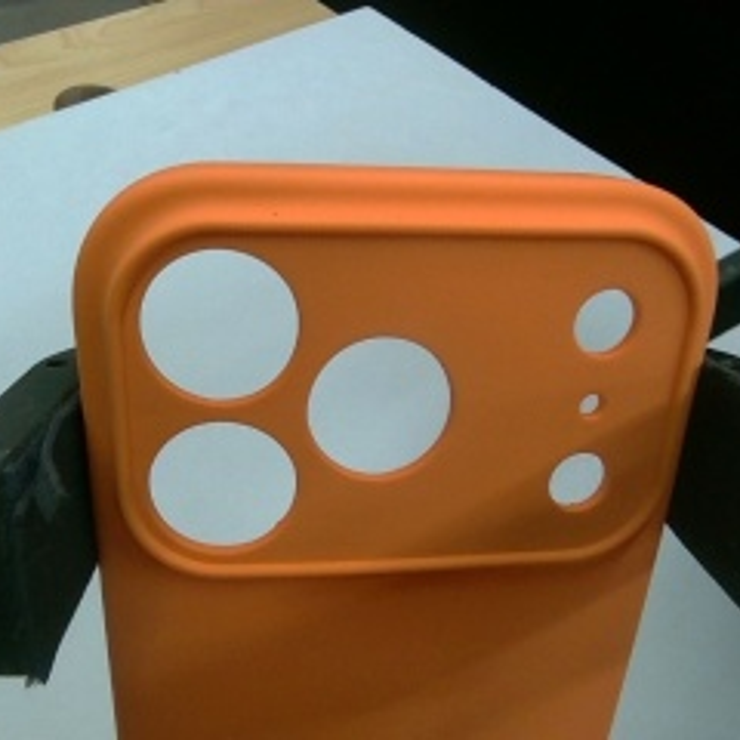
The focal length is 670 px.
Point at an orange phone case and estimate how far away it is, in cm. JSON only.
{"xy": [408, 556], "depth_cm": 7.7}
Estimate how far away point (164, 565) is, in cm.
7.7
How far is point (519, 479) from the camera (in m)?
0.079
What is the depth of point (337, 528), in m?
0.074
